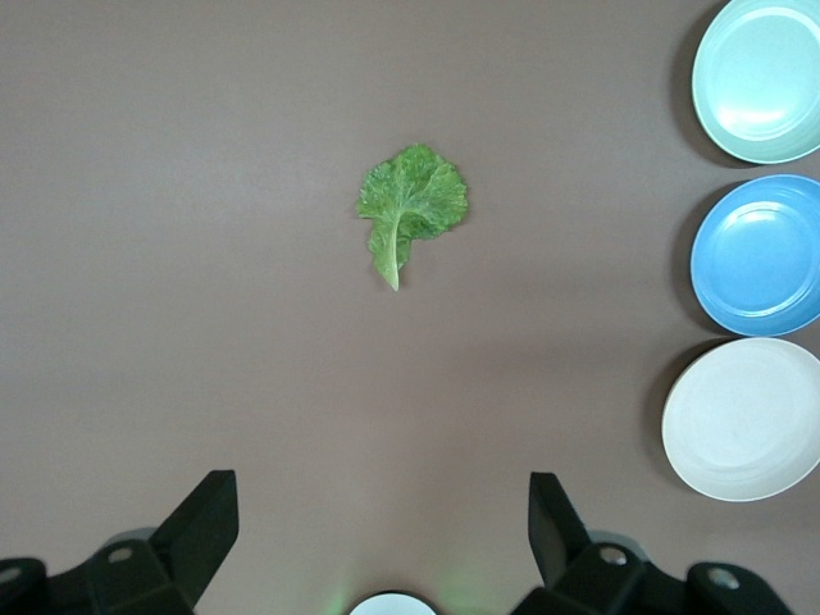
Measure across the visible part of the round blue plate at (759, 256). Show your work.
Actual span ≈ 19.4 cm
Edges: (754, 180), (754, 336)
Apparent span = 336 − 180 = 156 px
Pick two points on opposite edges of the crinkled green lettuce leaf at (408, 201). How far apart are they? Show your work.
Actual span ≈ 14.2 cm
Edges: (368, 246), (448, 160)
Apparent span = √((448 − 368)² + (246 − 160)²) = 117 px
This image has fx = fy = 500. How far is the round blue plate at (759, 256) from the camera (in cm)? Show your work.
Distance = focal length × actual span / apparent span = 500 × 19.4 / 156 = 62.2 cm
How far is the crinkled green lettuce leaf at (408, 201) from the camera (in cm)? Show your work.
Distance = focal length × actual span / apparent span = 500 × 14.2 / 117 = 60.7 cm
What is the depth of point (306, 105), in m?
0.587
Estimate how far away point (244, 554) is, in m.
0.694
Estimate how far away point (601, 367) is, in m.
0.648
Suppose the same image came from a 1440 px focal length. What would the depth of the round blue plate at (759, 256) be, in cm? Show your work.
Distance = focal length × actual span / apparent span = 1440 × 19.4 / 156 = 179.1 cm
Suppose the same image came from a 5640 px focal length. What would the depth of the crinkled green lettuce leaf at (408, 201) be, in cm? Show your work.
Distance = focal length × actual span / apparent span = 5640 × 14.2 / 117 = 684.5 cm
